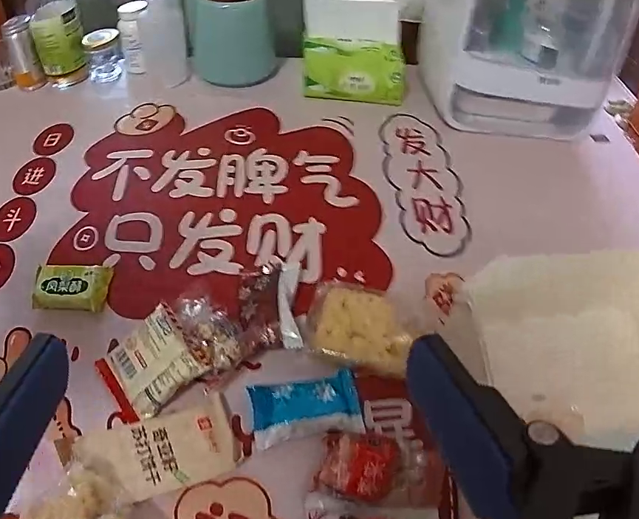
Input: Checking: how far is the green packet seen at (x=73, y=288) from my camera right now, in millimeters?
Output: 341 millimeters
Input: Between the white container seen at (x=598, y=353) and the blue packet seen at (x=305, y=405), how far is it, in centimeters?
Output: 28.4 centimeters
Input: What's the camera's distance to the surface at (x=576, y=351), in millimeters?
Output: 368 millimeters
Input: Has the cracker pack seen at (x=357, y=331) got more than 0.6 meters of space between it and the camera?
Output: nope
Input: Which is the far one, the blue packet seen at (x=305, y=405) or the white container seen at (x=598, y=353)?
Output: the white container
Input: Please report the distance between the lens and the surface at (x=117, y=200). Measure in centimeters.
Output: 42.6 centimeters
